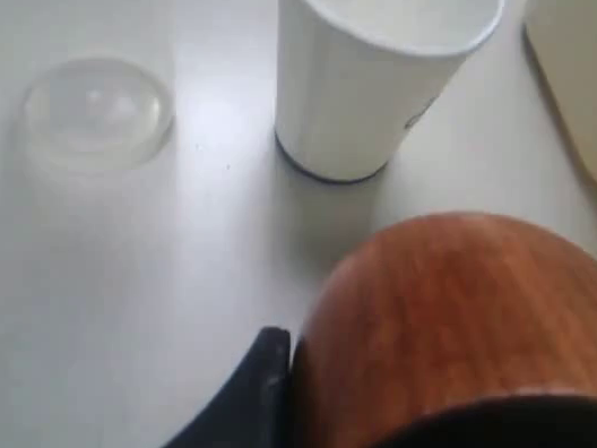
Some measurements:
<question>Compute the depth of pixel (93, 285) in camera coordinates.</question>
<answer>19.6 cm.</answer>
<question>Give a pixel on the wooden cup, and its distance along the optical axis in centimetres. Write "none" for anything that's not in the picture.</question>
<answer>(468, 334), 7.7 cm</answer>
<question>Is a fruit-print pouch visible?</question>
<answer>Nope.</answer>
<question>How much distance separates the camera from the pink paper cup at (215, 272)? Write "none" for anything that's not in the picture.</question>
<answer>none</answer>
